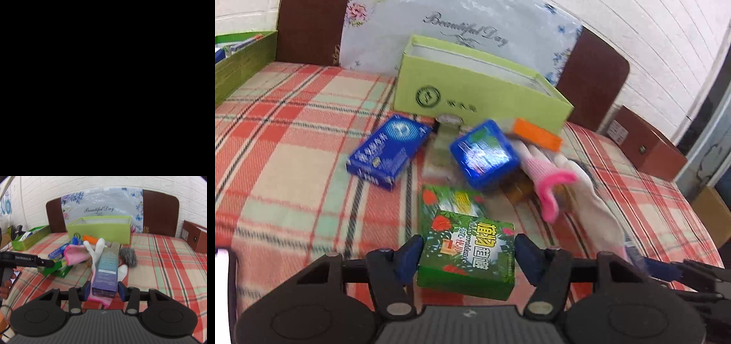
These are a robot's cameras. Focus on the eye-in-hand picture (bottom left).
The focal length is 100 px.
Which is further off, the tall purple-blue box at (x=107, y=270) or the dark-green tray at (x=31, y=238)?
The dark-green tray, I'd say.
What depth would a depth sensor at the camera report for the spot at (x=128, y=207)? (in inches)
Around 16.9 in.
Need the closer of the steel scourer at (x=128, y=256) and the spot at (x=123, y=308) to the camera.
The spot at (x=123, y=308) is nearer the lens.
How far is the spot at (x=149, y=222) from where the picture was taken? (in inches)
Estimated at 17.4 in.
